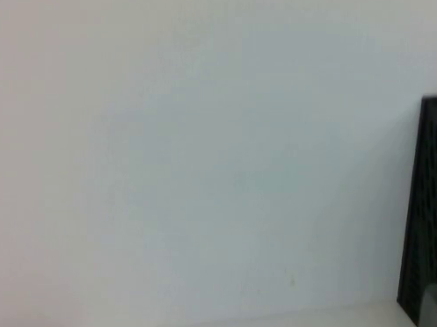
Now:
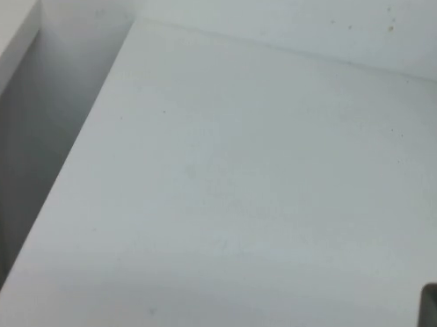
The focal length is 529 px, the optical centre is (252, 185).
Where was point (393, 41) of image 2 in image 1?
[298, 287]
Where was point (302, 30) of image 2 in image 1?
[218, 303]
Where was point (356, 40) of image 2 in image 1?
[267, 296]
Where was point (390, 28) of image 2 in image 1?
[291, 279]
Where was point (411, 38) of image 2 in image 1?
[312, 280]
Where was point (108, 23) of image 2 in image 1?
out of view
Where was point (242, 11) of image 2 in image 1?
[162, 307]
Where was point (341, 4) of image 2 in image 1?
[244, 275]
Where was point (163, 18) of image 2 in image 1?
out of view
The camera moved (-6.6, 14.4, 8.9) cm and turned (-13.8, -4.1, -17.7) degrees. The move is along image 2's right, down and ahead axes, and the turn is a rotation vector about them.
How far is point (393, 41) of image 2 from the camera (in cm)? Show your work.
In image 1: (298, 287)
Lens distortion: small
Corrected for the turn = (298, 287) rotated by (13.8, 4.1, 17.7) degrees = (321, 175)
Disparity in y = 175 − 41 = 134 px
Pixels from centre = 175 − 185 = -10 px
Depth = (focal length × move down − pixels from centre × move ahead) ÷ disparity = (529 × 14.4 − (-10) × 8.9) ÷ 134 = (7617.6 − (-89)) ÷ 134 = 7706.6 ÷ 134 = 57.5 cm
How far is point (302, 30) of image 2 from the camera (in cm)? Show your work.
In image 1: (218, 303)
Lens distortion: small
Corrected for the turn = (218, 303) rotated by (13.8, 4.1, 17.7) degrees = (242, 166)
Disparity in y = 166 − 30 = 136 px
Pixels from centre = 166 − 185 = -19 px
Depth = (focal length × move down − pixels from centre × move ahead) ÷ disparity = (529 × 14.4 − (-19) × 8.9) ÷ 136 = (7617.6 − (-169.1)) ÷ 136 = 7786.7 ÷ 136 = 57.3 cm
